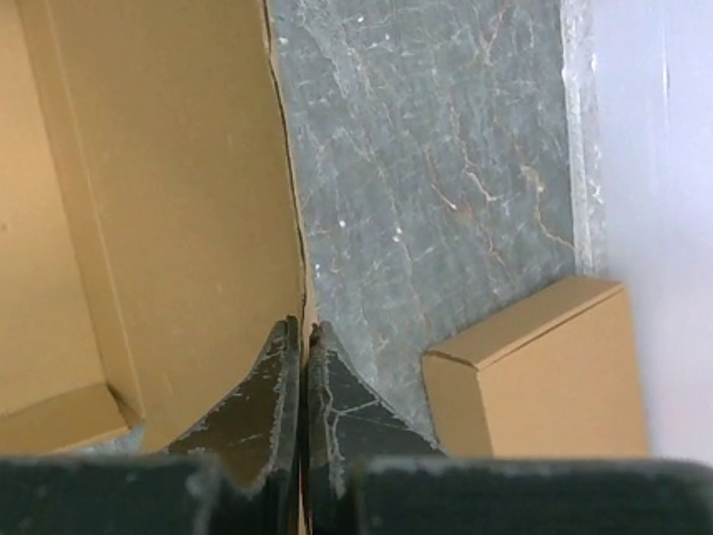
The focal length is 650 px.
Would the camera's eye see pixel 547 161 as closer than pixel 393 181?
No

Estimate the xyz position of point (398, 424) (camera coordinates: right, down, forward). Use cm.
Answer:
(0.5, 2.1, 8.8)

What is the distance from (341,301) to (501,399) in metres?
0.145

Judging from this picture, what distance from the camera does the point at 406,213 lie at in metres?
0.520

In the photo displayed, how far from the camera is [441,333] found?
0.552 meters

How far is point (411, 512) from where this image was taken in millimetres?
33

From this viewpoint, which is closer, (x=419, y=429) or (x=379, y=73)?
(x=379, y=73)

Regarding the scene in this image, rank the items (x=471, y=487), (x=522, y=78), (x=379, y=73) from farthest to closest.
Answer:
(x=522, y=78) → (x=379, y=73) → (x=471, y=487)

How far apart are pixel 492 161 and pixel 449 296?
123 millimetres

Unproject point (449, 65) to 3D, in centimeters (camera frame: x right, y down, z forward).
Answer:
(7.5, -16.4, 53.1)

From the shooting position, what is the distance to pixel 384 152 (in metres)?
0.503

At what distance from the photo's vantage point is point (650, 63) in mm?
550

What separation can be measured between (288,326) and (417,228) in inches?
15.65

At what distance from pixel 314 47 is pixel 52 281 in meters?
0.243

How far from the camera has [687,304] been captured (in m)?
0.571

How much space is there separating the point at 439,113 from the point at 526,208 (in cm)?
12.9

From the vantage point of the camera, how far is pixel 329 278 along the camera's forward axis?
1.592ft

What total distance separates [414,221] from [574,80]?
0.217 metres

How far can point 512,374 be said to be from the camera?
51.3 centimetres

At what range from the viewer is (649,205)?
0.578 metres

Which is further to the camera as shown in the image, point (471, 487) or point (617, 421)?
point (617, 421)

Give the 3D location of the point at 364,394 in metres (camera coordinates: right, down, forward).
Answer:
(0.001, 0.019, 0.100)

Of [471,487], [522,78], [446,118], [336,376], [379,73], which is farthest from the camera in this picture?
[522,78]
